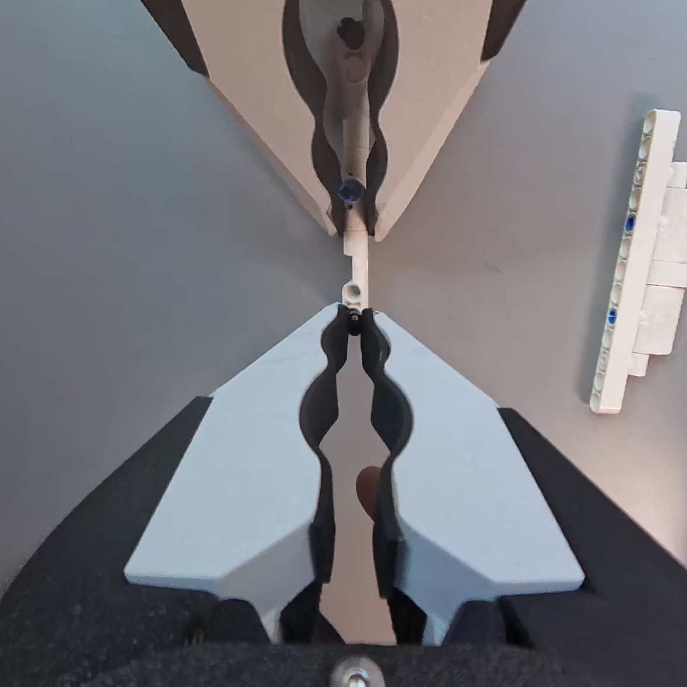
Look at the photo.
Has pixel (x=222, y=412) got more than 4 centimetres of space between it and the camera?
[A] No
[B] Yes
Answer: B
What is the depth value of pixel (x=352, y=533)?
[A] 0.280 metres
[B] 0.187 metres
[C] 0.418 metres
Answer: B
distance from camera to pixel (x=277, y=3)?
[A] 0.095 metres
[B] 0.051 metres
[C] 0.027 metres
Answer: A
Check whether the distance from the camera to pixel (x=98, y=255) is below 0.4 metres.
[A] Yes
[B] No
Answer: A
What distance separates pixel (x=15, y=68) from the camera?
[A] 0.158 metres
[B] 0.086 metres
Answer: A
